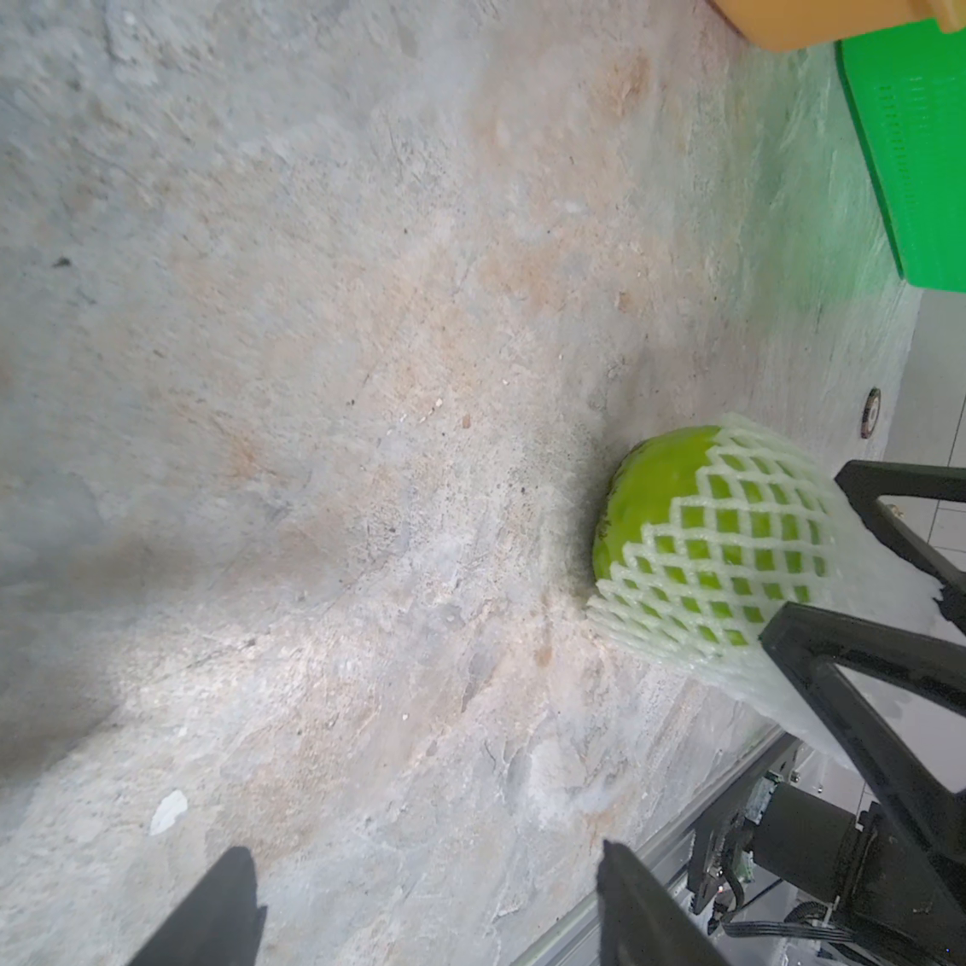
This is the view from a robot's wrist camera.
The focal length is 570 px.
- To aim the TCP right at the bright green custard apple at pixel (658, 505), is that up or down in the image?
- Up
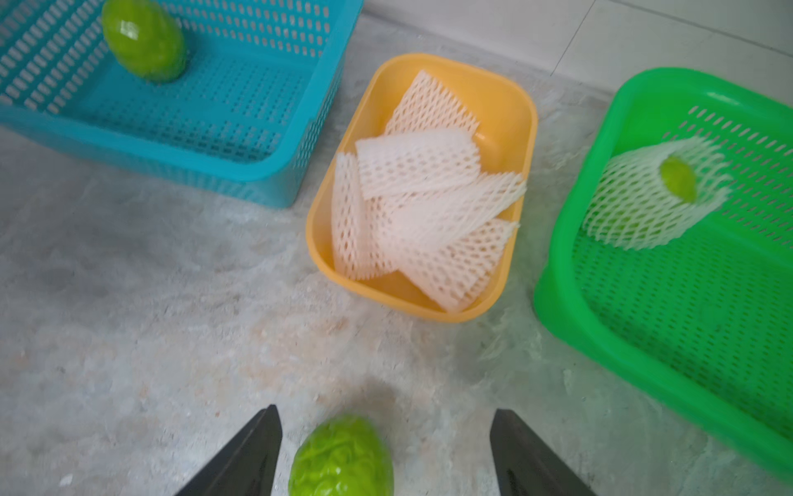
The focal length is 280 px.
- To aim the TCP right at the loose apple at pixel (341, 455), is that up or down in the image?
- Down
